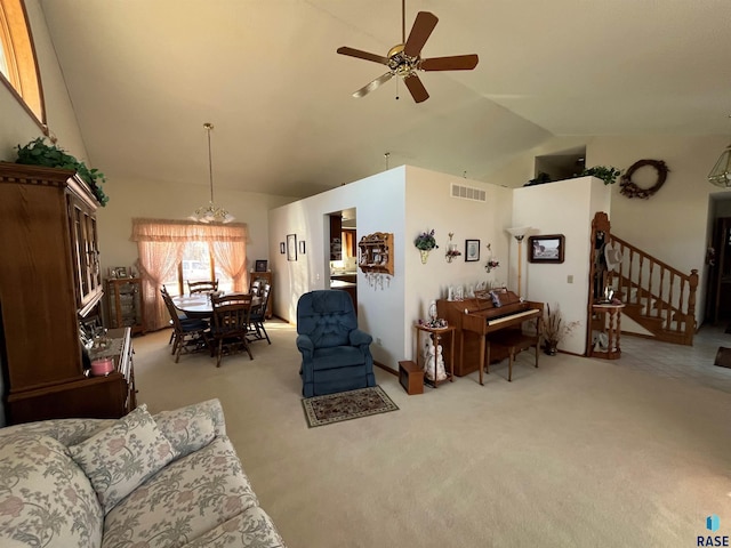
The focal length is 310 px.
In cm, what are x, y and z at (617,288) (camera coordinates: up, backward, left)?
(-27, -569, -470)

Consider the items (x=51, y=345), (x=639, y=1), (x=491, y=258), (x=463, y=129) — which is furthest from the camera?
(x=463, y=129)

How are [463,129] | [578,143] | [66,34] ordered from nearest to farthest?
1. [66,34]
2. [463,129]
3. [578,143]

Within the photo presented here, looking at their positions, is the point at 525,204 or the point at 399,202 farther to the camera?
the point at 525,204

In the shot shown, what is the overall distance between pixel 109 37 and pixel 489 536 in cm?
492

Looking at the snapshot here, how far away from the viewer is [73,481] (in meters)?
1.20

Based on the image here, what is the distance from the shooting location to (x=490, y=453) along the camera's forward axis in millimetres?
2320

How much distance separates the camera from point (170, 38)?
2.91m

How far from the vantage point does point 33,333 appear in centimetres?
159

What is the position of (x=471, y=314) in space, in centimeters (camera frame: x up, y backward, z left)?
(-47, -354, -123)

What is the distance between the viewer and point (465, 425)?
270 centimetres

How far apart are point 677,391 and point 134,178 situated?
8502 millimetres

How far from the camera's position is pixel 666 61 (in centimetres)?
275

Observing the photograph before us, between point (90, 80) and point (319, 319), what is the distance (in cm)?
360

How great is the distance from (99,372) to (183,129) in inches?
148

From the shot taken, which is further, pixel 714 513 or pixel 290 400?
pixel 290 400

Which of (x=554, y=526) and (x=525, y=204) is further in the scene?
(x=525, y=204)

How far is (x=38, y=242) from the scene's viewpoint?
61.7 inches

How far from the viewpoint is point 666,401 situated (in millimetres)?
3059

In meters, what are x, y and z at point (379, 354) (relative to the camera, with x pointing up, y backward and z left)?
(-1.08, -4.07, -0.19)

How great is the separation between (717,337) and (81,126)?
10.3 metres

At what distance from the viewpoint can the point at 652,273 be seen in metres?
5.58

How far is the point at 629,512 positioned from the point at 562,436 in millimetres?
724
